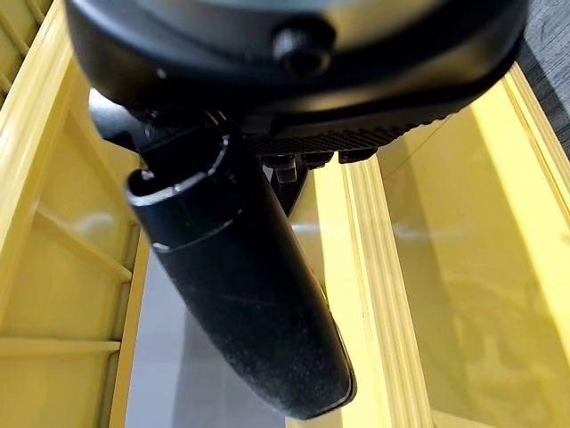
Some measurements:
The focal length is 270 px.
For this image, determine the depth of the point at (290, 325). The distance from the camera to the point at (290, 325) is 68 mm.
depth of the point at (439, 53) The depth of the point at (439, 53) is 45 mm.
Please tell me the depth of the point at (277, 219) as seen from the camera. Measured from the camera, the point at (277, 219) is 64 mm away.
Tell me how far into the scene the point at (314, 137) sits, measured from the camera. From the lens, the point at (314, 137) is about 66 mm away.
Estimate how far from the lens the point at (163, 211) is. The point at (163, 211) appears at a camera distance of 55 mm.
